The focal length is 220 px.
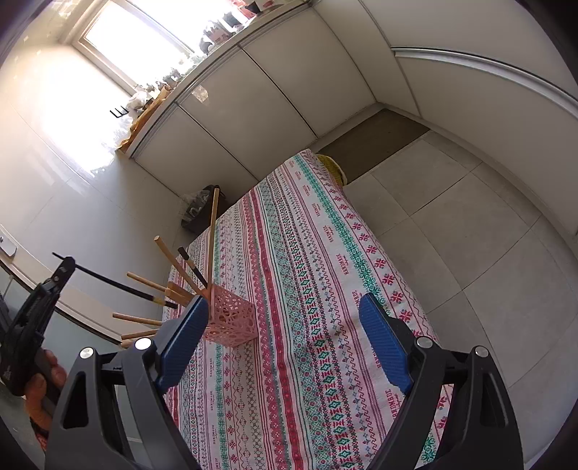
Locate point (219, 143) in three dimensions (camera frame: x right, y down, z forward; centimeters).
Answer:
(-33.2, -48.7, 101.7)

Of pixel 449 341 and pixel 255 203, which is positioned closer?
pixel 449 341

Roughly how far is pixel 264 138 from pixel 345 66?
0.570 m

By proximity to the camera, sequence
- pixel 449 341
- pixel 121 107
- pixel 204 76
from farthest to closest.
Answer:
pixel 121 107 → pixel 204 76 → pixel 449 341

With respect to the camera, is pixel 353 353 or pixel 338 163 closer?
pixel 353 353

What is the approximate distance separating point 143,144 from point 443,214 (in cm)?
134.4

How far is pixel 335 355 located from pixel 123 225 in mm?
910

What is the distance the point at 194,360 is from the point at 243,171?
97.6 centimetres

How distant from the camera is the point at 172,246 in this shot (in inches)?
37.44

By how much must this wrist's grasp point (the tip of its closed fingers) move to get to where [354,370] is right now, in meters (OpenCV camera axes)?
(0.082, 0.120, 0.095)

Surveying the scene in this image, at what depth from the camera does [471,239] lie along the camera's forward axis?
1.495ft

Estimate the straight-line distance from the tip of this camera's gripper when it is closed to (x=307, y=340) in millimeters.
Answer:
188

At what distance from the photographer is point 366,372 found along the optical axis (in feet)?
0.704

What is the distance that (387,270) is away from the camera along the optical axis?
10.75 inches

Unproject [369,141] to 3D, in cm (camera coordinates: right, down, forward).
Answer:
(40.8, -47.4, 95.0)

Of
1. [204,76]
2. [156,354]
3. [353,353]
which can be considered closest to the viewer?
[156,354]

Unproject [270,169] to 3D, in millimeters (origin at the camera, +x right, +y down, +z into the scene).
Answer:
(-79, -386, 1171)

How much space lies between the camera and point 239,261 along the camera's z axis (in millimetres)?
496

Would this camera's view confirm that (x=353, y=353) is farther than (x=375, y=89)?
No

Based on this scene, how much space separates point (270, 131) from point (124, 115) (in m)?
1.050

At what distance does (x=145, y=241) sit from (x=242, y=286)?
637 mm

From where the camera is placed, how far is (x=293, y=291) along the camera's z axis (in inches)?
14.11

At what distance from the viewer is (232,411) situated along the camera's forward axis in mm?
284

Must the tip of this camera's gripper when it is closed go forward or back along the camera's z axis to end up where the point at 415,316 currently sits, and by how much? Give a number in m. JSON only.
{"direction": "forward", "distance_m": 0.088}

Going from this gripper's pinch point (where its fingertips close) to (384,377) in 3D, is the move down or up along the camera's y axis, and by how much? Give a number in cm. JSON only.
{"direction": "down", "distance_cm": 11.8}

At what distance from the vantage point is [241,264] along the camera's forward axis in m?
0.487

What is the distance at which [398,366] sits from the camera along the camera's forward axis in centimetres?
6.6
